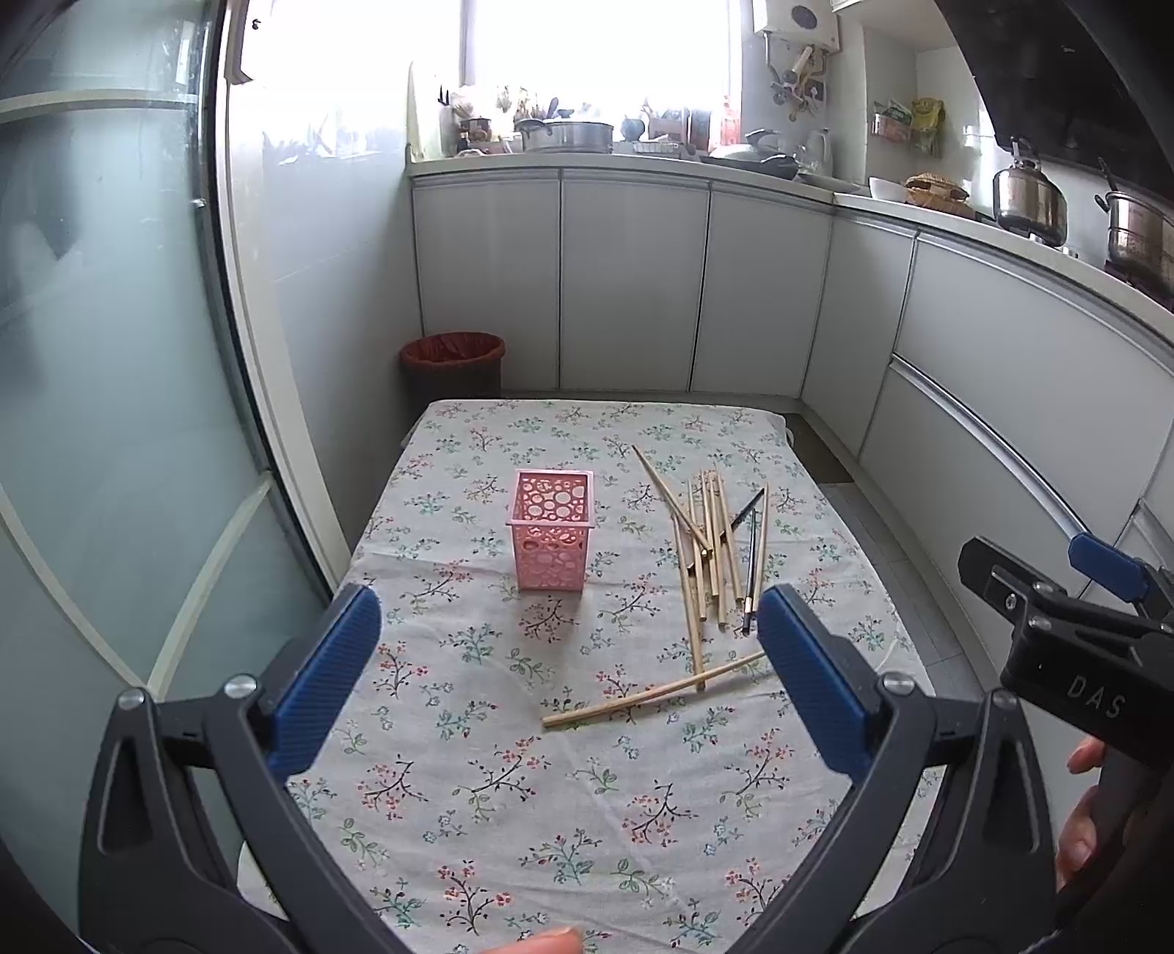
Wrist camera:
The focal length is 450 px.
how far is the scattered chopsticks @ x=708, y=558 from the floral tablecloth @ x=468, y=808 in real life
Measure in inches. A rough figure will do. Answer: Around 14 inches.
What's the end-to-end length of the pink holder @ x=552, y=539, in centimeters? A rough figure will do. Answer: Somewhere around 12 centimeters.
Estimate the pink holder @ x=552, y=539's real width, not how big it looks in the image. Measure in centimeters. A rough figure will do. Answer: That'd be about 7 centimeters.
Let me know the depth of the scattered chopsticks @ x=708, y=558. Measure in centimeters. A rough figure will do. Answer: The camera is 47 centimeters from the scattered chopsticks @ x=708, y=558.
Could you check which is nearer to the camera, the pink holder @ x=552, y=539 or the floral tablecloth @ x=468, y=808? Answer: The floral tablecloth is nearer.
